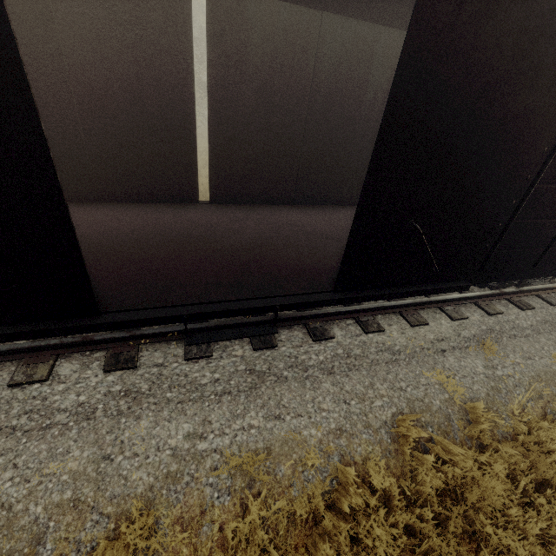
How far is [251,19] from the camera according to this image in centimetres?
451

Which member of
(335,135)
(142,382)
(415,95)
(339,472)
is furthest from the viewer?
(335,135)

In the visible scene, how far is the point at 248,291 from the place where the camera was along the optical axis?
3.57 metres

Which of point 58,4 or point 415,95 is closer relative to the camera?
point 415,95

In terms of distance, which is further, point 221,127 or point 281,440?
point 221,127

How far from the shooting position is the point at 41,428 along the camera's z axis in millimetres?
3238

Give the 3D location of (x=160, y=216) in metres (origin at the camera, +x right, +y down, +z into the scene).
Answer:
(-2.17, -1.13, 5.12)

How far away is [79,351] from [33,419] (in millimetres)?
909

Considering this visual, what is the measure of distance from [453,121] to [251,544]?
480 cm

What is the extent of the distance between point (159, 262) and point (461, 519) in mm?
4963

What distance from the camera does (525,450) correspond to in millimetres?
3777

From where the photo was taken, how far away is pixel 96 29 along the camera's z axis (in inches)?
160

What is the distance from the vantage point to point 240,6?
439cm

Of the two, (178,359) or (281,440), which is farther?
(178,359)

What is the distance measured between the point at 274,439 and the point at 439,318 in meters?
4.18

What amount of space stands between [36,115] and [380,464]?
4673 mm

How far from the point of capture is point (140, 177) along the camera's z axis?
5.32 meters

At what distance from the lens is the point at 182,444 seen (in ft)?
10.8

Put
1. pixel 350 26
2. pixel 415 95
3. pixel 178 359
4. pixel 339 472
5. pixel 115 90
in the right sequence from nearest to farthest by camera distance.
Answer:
pixel 415 95 → pixel 339 472 → pixel 178 359 → pixel 115 90 → pixel 350 26

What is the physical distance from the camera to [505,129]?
10.1ft

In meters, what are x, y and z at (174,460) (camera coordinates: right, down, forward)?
(-1.18, 2.07, 3.15)

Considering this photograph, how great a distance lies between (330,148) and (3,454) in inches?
274

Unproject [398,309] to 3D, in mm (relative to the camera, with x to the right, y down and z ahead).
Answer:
(2433, 641, 5621)
